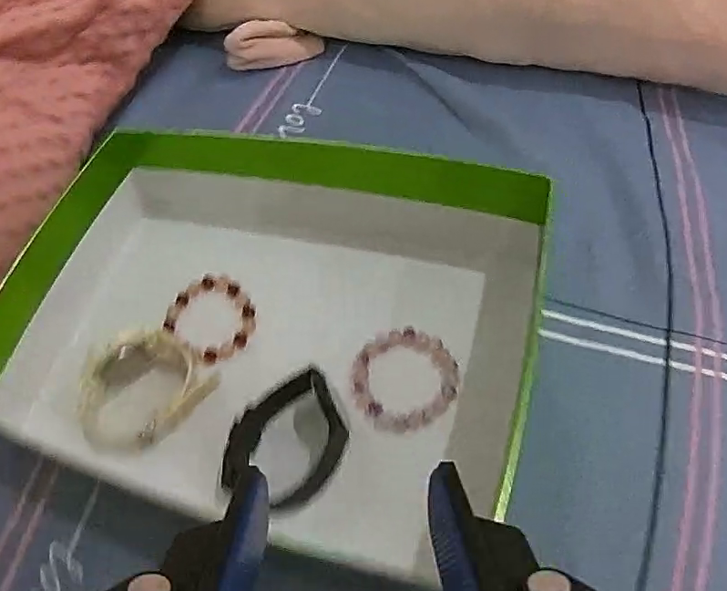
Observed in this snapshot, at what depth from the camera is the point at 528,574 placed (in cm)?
8.0

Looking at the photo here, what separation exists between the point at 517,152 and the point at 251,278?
0.683 feet

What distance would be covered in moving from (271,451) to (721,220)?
34.3 cm

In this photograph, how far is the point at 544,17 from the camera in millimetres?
384

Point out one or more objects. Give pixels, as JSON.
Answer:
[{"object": "red bead bracelet", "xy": [211, 316]}, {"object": "cream band", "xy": [138, 395]}, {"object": "pink bead bracelet", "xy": [404, 377]}, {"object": "black band", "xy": [284, 443]}, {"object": "green box", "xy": [522, 371]}]

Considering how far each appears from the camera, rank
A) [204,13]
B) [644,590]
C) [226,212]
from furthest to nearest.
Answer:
[204,13] > [226,212] > [644,590]

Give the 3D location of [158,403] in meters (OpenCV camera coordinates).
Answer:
(-0.114, 0.059, 0.292)

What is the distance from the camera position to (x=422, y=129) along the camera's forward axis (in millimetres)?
410

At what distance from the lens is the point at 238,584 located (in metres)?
0.084

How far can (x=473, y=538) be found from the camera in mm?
90

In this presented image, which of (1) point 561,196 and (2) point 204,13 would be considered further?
(2) point 204,13

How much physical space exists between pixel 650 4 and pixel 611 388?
11.71 inches

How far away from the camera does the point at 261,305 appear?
0.325 metres

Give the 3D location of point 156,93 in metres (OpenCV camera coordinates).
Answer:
(-0.186, -0.187, 0.464)

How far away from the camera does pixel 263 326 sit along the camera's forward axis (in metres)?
0.316

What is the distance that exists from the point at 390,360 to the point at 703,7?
0.366 metres

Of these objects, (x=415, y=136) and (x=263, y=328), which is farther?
(x=415, y=136)

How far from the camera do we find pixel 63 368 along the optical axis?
310 millimetres
